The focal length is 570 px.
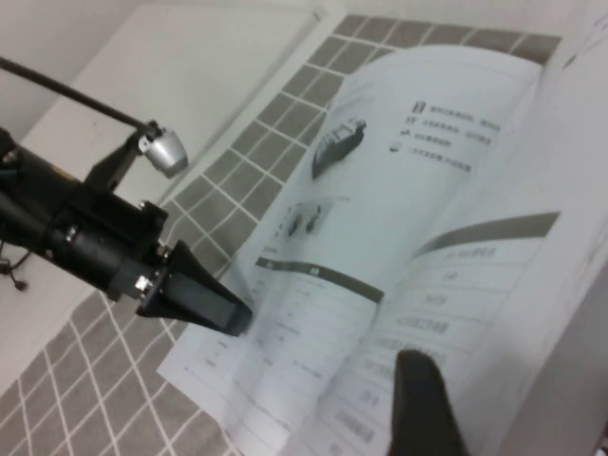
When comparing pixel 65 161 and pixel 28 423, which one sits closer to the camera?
pixel 28 423

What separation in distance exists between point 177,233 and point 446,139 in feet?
0.967

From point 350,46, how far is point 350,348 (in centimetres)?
35.2

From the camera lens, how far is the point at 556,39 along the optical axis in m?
0.404

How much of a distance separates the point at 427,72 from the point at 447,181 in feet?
0.346

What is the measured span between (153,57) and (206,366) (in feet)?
2.106

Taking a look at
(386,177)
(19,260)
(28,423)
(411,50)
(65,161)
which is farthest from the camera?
(65,161)

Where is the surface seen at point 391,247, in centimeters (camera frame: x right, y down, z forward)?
(5.6, 0.3, 34.6)

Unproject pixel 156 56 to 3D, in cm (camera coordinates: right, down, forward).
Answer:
(-22.3, -29.3, 90.0)

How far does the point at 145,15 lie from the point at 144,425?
2.846 feet

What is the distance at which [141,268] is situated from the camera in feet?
1.204

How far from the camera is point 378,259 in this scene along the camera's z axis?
346mm

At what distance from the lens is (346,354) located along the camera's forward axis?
1.069 ft

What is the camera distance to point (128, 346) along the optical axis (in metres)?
0.500

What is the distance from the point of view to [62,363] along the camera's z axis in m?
0.547

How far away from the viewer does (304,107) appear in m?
0.554

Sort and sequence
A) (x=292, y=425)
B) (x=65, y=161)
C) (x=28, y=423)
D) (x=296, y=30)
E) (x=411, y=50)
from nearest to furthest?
1. (x=292, y=425)
2. (x=411, y=50)
3. (x=28, y=423)
4. (x=296, y=30)
5. (x=65, y=161)

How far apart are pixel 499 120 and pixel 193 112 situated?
437mm

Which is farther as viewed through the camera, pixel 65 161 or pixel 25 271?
pixel 65 161

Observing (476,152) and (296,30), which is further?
(296,30)

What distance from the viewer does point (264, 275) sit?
16.53 inches

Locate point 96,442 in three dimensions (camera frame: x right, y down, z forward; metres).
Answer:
(-0.159, 0.156, 0.451)

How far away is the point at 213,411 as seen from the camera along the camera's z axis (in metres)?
0.394
